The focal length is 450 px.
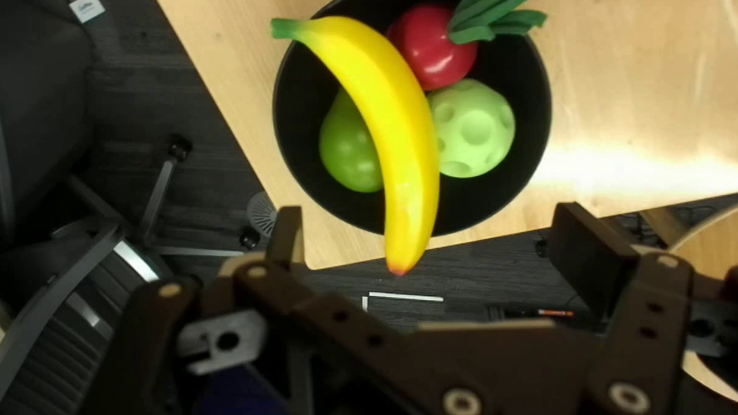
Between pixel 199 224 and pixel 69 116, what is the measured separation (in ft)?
1.717

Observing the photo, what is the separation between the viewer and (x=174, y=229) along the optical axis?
159.4cm

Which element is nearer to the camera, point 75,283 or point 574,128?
point 574,128

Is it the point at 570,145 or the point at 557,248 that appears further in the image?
the point at 570,145

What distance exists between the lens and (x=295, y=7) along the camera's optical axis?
30.5 centimetres

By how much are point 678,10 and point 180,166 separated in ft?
4.627

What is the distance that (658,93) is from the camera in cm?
31.0

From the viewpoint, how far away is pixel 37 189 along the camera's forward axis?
1148 millimetres

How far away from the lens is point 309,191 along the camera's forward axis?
0.298m

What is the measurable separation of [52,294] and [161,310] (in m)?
1.082

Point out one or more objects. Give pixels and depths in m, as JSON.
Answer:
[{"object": "red radish-like vegetable", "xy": [428, 44], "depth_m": 0.244}, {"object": "green pear-like fruit", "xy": [349, 155], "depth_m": 0.290}, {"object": "pale green dimpled ball", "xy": [474, 130], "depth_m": 0.271}, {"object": "yellow banana", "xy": [400, 122], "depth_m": 0.237}]

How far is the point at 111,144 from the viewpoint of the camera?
1.423 meters

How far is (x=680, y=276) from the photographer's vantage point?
104mm

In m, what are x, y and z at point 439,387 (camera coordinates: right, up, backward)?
(0.011, -0.028, -0.070)

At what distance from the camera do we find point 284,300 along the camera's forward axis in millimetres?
98

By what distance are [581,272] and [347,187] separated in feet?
0.646

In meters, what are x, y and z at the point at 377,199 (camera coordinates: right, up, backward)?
(0.007, 0.006, -0.340)

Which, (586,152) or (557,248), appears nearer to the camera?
(557,248)
